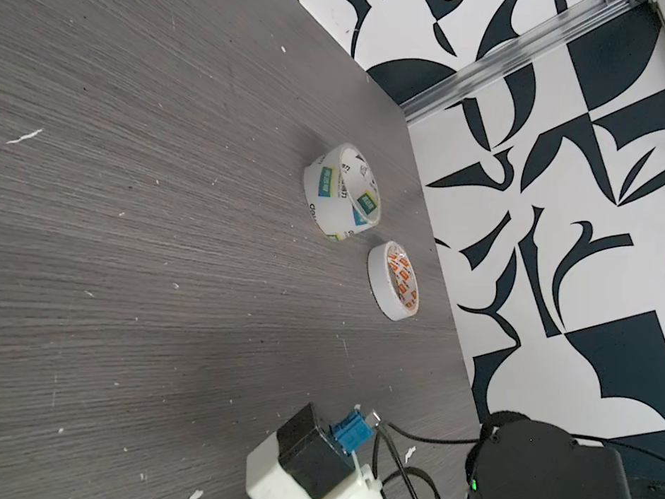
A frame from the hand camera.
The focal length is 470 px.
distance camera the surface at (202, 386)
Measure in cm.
31.2 cm
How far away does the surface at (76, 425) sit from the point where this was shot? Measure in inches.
9.4 in
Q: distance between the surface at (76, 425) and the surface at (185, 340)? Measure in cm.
8.6 cm
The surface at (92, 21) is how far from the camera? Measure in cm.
34.1 cm
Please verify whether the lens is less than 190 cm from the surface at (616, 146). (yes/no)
Yes
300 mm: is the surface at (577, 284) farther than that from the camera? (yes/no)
Yes
